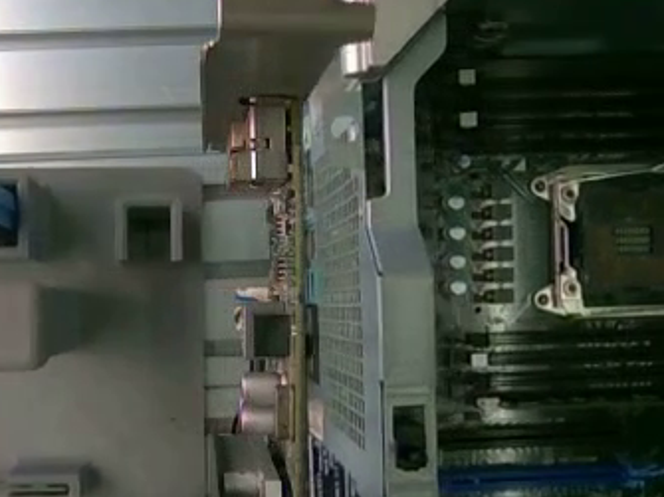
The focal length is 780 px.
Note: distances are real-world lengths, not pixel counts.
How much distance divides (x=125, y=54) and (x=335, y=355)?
0.196 metres

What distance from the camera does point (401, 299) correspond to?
23.8 centimetres

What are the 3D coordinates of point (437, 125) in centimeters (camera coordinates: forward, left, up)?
(39.9, -5.0, 5.9)

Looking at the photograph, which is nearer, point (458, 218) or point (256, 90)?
point (256, 90)

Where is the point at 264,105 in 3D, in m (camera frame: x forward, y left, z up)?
(0.145, 0.013, 0.026)

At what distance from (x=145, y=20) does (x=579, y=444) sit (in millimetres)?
305

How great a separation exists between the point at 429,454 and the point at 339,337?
74 mm

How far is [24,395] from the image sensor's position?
370 mm

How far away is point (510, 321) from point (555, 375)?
0.035 metres

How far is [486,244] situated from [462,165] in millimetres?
41

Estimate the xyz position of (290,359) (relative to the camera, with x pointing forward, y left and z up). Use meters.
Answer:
(0.146, 0.008, -0.021)

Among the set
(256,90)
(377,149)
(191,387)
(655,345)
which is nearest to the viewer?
(256,90)

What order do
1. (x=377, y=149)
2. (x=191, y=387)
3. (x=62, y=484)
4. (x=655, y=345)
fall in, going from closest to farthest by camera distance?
(x=377, y=149) → (x=62, y=484) → (x=191, y=387) → (x=655, y=345)

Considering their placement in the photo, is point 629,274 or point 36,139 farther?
point 629,274

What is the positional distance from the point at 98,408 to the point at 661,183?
0.303 meters

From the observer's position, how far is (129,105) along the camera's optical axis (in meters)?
0.395

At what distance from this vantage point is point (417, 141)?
400mm

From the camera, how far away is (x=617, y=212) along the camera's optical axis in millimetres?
413

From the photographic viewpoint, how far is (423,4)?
0.815 ft

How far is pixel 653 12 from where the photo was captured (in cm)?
35.8

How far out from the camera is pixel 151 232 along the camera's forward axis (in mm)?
362

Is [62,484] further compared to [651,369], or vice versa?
[651,369]

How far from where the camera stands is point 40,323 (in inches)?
9.56
